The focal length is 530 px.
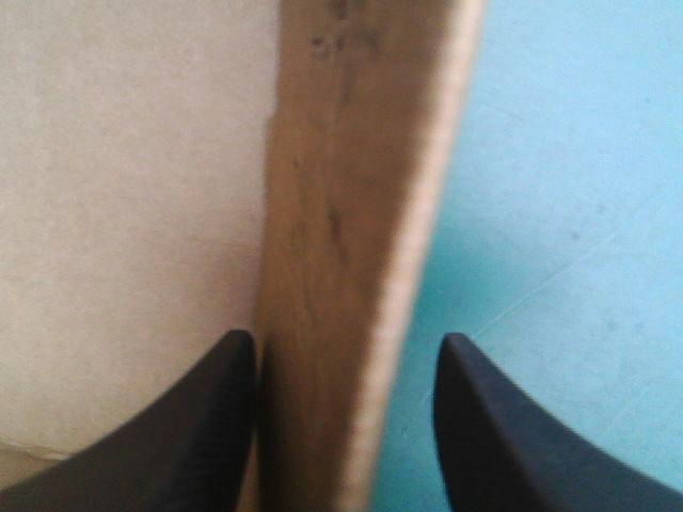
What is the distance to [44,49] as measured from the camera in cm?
14.4

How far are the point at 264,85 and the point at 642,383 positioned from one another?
0.135 m

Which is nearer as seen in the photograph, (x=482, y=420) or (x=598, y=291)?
(x=482, y=420)

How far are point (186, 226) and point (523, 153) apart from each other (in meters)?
0.096

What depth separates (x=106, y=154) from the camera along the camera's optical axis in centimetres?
14.8

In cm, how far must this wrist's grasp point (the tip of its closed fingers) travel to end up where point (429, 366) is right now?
4.3

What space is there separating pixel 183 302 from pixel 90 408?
4.6cm

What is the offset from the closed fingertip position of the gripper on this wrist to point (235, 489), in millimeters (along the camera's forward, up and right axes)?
(-18, -19, -22)

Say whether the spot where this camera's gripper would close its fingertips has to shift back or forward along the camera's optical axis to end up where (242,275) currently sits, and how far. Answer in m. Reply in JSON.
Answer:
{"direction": "forward", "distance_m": 0.030}

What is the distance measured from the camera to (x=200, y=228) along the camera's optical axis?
151mm

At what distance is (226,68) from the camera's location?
0.465 ft

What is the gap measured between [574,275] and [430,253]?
0.040 metres

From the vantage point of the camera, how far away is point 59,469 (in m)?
0.067

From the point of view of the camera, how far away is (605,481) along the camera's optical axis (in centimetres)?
6.7

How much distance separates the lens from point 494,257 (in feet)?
0.489

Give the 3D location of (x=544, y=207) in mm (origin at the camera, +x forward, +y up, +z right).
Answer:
(145, 7, 56)

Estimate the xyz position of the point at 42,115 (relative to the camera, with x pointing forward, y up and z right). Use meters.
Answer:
(0.148, 0.032, -0.083)

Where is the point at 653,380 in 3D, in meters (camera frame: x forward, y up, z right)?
(0.151, -0.042, 0.089)

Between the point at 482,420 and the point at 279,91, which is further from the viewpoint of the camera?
the point at 279,91

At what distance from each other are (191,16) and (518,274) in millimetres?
113

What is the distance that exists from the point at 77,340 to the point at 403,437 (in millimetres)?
103

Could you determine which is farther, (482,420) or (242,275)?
(242,275)

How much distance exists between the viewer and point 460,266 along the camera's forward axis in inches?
5.92

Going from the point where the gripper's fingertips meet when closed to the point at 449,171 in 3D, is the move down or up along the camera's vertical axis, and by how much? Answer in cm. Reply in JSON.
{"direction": "up", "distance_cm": 4.9}

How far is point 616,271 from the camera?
0.481 feet
